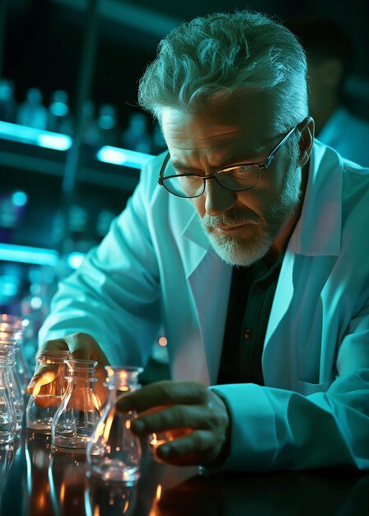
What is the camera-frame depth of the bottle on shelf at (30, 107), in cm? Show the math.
Edge pixels: (32, 88), (32, 127)
Physical size parallel to the image plane ≈ 24.5 cm
Size in the image = 127 − 88 = 39 px
Focal length ≈ 690 px
Distance = focal length × physical size / size in the image = 690 × 24.5 / 39 = 433.5 cm
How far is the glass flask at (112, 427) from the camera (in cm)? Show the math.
Edge pixels: (116, 367), (112, 482)
Physical size parallel to the image plane ≈ 16.3 cm
Size in the image = √((116 − 112)² + (482 − 367)²) = 115 px
Distance = focal length × physical size / size in the image = 690 × 16.3 / 115 = 97.8 cm
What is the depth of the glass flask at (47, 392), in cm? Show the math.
Edge pixels: (58, 350), (33, 431)
Physical size parallel to the image plane ≈ 15.6 cm
Size in the image = √((58 − 33)² + (431 − 350)²) = 85 px
Distance = focal length × physical size / size in the image = 690 × 15.6 / 85 = 126.6 cm
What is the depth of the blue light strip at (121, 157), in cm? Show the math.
Edge pixels: (97, 151), (147, 161)
Physical size parallel to the image plane ≈ 34.2 cm
Size in the image = √((147 − 97)² + (161 − 151)²) = 51 px
Distance = focal length × physical size / size in the image = 690 × 34.2 / 51 = 462.7 cm
